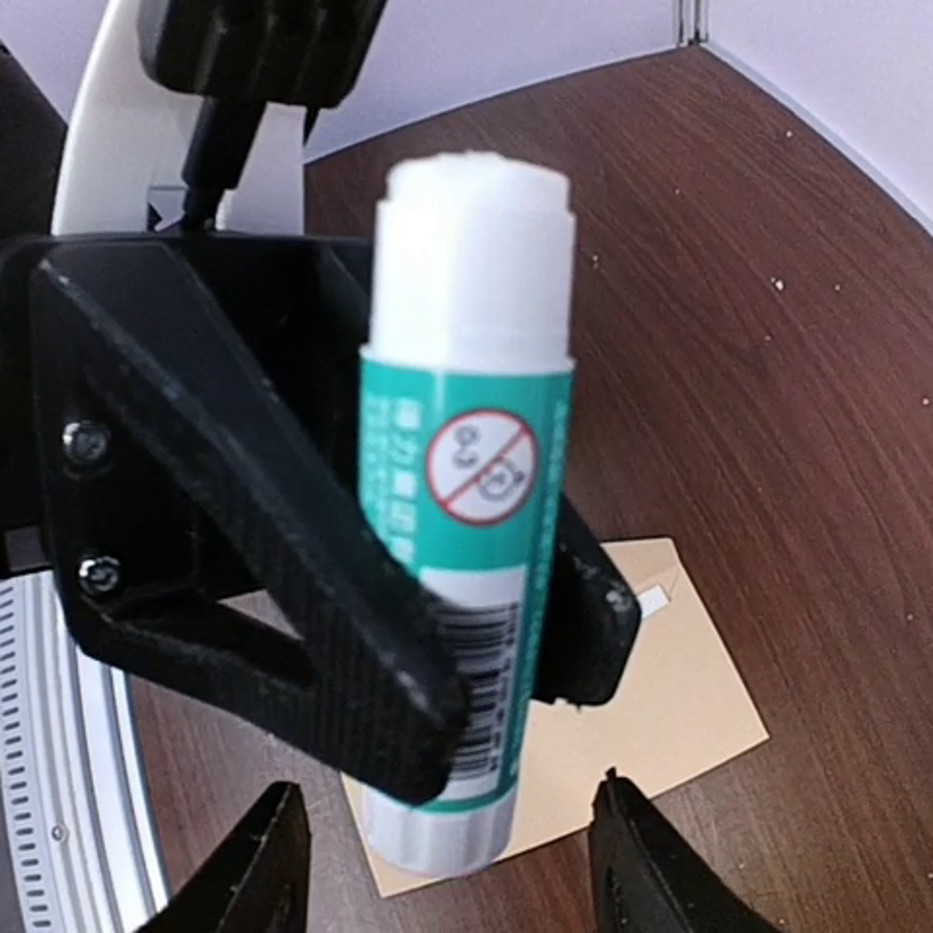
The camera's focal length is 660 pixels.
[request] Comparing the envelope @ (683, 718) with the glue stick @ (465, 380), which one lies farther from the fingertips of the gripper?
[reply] the envelope
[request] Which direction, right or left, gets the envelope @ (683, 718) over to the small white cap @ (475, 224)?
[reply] left
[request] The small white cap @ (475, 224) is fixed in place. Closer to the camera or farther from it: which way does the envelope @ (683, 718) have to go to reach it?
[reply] closer
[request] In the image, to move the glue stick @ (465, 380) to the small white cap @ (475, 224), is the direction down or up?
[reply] up
